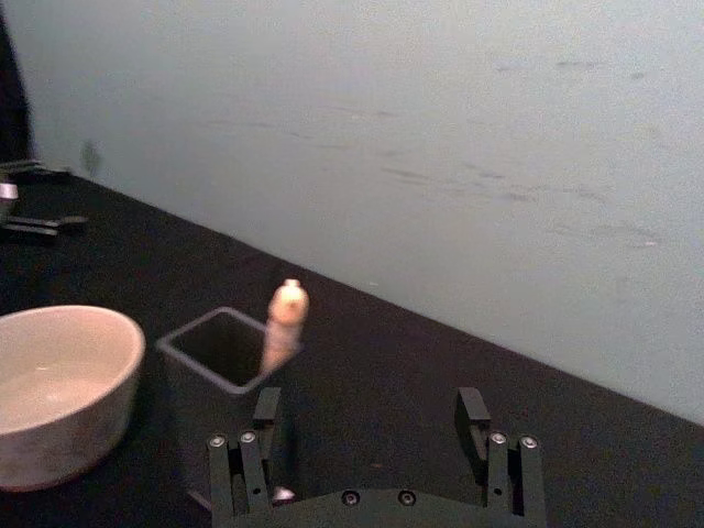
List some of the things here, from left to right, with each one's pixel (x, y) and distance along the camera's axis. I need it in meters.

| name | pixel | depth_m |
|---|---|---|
| white bowl | [68, 375] | 0.348 |
| black square container | [212, 361] | 0.275 |
| beige bottle | [288, 306] | 0.218 |

